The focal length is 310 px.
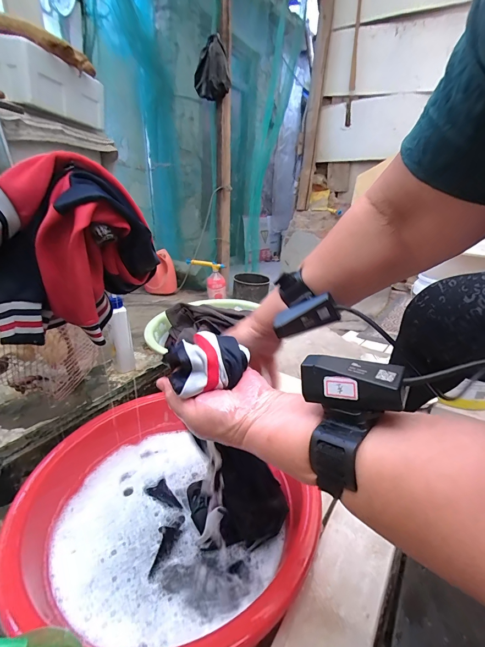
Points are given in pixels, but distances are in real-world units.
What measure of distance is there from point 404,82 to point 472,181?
2.31m

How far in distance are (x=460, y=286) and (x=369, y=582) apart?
0.43 meters

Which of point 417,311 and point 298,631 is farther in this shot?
point 417,311

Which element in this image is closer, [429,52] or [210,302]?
[210,302]

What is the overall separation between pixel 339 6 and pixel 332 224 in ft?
4.32

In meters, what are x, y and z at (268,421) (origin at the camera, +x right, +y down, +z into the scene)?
(0.022, 0.083, 0.259)

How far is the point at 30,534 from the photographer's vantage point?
445mm

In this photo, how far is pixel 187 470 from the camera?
1.944 ft

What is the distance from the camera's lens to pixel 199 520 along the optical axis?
0.48 meters

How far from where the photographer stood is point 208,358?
287mm

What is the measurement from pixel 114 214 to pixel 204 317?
437 millimetres

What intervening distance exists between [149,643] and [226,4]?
2.26 meters

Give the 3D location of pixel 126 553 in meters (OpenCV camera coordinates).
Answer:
(-0.170, 0.337, 0.451)

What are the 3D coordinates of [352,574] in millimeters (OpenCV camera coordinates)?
(142, 322, 394)

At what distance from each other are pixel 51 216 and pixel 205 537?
48.6 cm

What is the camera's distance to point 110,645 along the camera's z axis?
0.36 m

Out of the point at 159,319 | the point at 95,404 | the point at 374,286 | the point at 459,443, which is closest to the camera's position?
the point at 459,443

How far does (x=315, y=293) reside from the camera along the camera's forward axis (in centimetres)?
36.1

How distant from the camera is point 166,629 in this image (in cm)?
37.4

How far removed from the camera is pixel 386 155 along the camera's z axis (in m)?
2.12

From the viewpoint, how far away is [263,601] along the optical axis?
348mm

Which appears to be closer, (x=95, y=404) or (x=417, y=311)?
(x=417, y=311)

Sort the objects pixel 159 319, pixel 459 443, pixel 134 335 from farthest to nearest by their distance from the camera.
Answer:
pixel 134 335, pixel 159 319, pixel 459 443
